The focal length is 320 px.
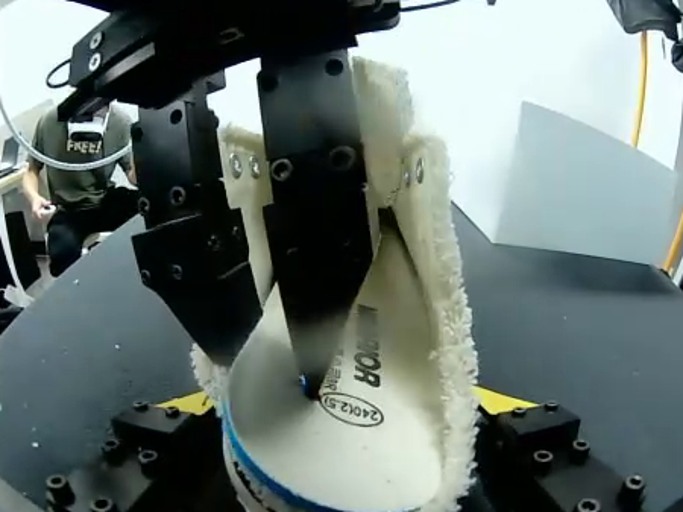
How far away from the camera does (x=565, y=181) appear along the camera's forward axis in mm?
252

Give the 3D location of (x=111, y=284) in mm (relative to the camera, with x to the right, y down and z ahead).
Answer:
(-165, 18, 185)

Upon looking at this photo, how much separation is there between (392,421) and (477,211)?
298 mm

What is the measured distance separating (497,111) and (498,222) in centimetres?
11.3

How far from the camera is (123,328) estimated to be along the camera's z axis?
0.149 metres

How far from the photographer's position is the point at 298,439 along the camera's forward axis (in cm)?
6.8

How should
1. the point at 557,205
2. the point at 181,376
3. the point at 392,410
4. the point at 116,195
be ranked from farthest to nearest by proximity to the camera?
the point at 116,195
the point at 557,205
the point at 181,376
the point at 392,410

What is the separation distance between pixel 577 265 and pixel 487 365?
209 millimetres

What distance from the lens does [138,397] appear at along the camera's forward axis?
11.1 centimetres

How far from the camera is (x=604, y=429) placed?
0.324 feet

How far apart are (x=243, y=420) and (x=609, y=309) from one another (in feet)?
0.908

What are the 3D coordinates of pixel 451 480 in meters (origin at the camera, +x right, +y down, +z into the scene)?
(0.026, 0.053, 0.059)

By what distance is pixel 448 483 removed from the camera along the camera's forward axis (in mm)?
58

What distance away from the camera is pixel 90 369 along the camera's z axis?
11.7 centimetres

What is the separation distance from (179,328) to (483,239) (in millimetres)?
273

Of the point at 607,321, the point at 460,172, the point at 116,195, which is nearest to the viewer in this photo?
the point at 607,321

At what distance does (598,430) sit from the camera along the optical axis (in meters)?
0.099

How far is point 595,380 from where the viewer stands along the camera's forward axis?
0.129 metres

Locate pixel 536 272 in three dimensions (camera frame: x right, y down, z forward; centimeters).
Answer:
(16.9, 1.2, 24.0)

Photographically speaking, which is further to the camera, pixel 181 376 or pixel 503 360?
pixel 503 360

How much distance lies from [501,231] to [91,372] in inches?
13.22

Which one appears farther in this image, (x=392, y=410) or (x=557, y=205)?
(x=557, y=205)

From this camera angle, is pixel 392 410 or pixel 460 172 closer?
pixel 392 410
